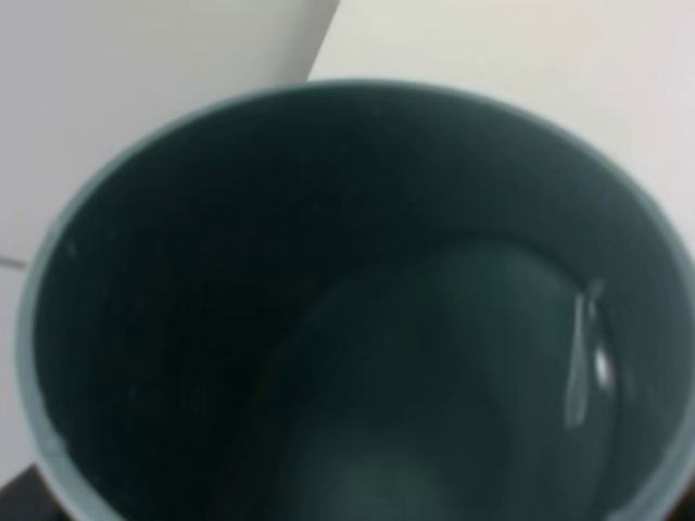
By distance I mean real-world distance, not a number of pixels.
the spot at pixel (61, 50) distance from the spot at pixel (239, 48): 9.8 centimetres
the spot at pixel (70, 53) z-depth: 36.1 centimetres
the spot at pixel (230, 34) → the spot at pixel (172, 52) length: 3.6 centimetres
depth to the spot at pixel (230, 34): 39.0 centimetres
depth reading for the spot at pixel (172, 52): 38.2 centimetres
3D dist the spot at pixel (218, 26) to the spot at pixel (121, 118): 7.8 centimetres
